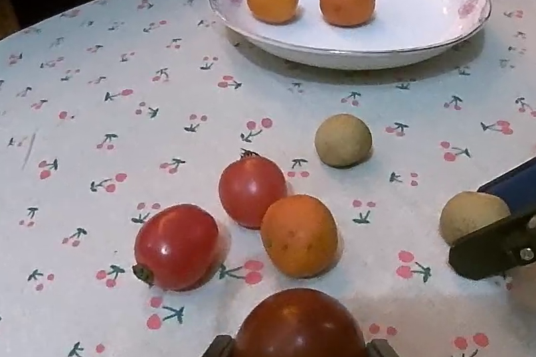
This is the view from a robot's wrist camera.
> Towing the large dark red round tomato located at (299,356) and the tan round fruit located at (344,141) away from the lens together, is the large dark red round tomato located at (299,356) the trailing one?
yes
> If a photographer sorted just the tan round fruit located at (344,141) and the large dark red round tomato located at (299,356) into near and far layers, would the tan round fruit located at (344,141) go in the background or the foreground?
the background
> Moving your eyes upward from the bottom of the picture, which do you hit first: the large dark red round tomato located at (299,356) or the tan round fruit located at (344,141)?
the large dark red round tomato
